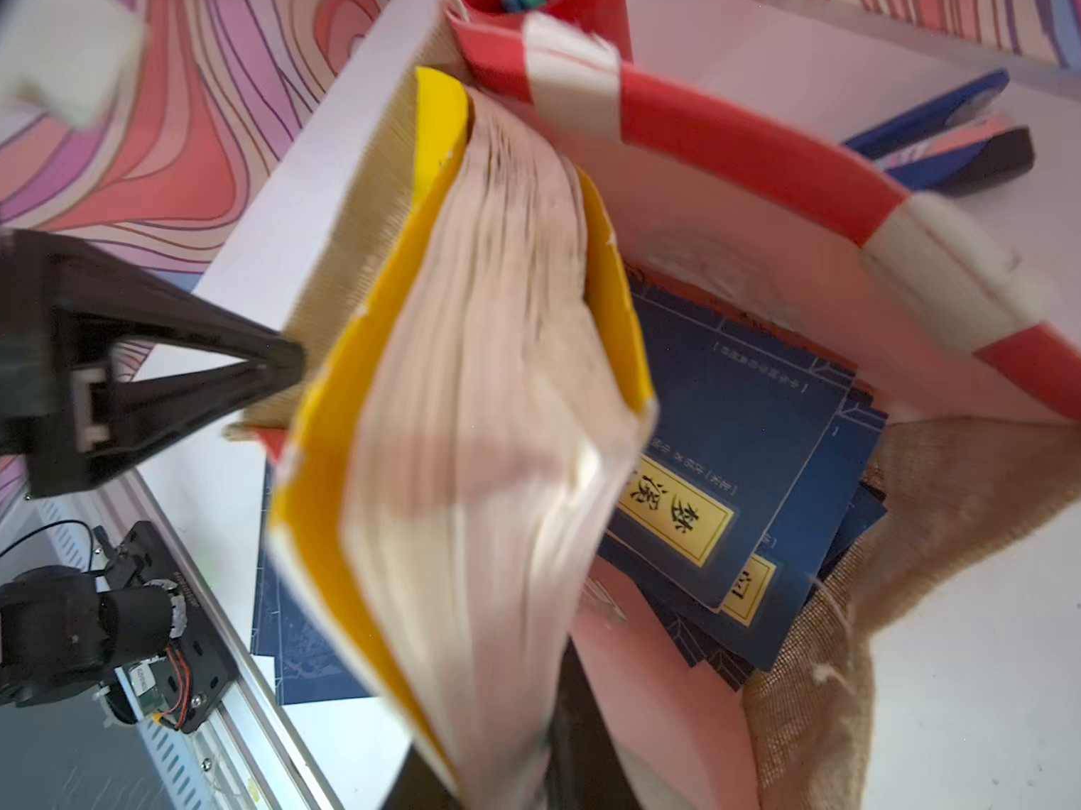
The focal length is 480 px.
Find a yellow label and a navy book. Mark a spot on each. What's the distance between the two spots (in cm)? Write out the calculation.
Yellow label: pixel (688, 518), depth ≈ 23.1 cm
Navy book: pixel (749, 397), depth ≈ 23.6 cm
Difference in the image plane ≈ 6.3 cm
Depth difference = 23.6 - 23.1 = 0.5 cm
Total distance = √(difference in the image plane² + depth difference²) = √(6.3² + 0.5²) = 6.3 cm
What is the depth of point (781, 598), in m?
0.210
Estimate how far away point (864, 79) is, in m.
0.371
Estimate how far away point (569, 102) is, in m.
0.179
